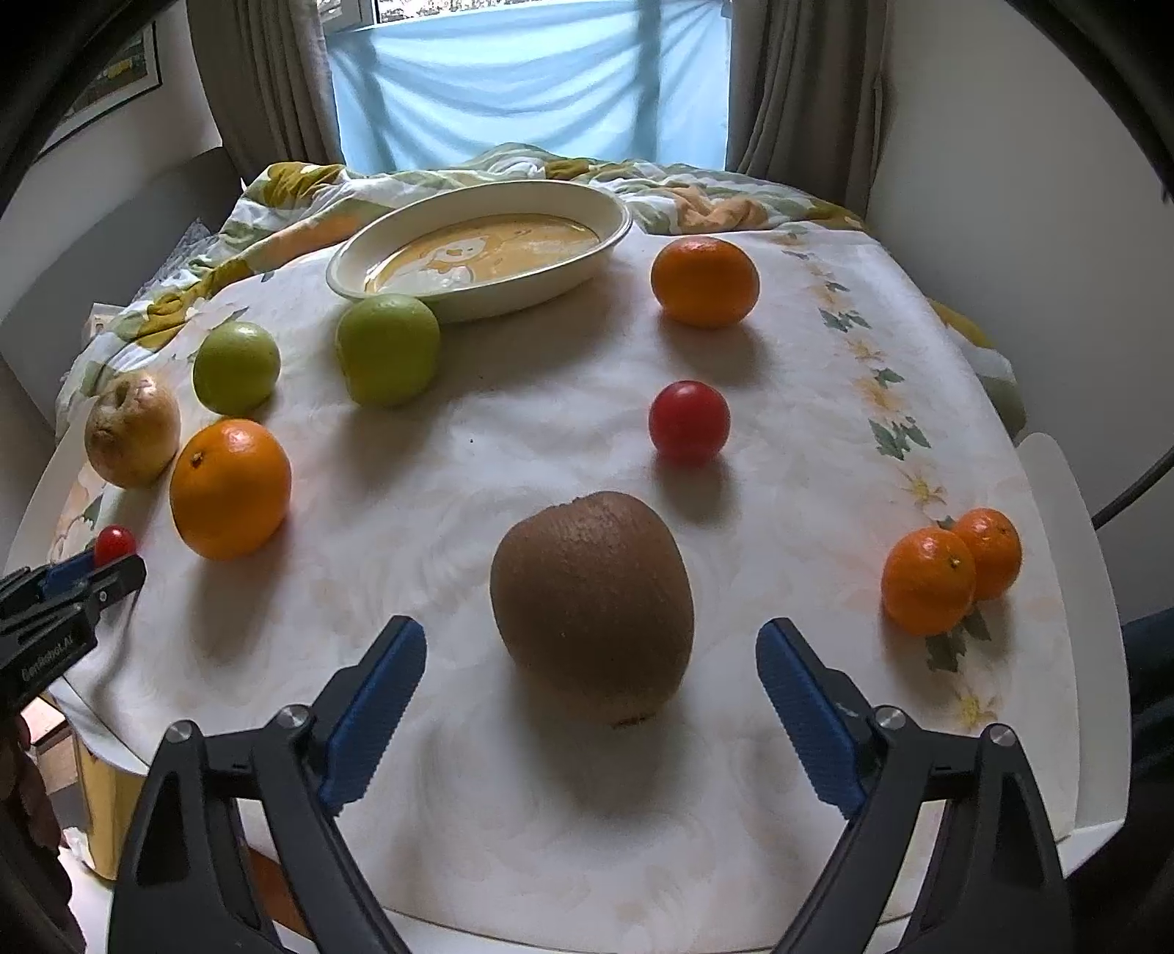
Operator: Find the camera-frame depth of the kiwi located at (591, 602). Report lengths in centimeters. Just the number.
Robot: 10.2
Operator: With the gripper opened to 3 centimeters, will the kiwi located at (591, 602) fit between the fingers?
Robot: no
